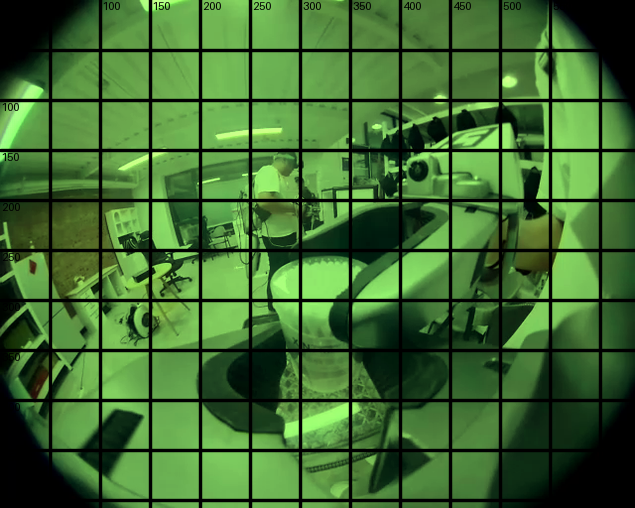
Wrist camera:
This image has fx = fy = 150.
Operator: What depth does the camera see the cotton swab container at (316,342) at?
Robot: 0.07 m
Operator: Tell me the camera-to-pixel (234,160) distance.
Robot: 3.58 m
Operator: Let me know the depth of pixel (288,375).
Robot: 0.42 m
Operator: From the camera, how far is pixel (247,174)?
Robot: 3.90 m
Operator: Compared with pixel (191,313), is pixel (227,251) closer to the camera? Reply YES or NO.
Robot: NO
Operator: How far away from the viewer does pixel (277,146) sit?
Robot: 3.76 m
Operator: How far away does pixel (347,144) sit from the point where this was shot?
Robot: 4.51 m
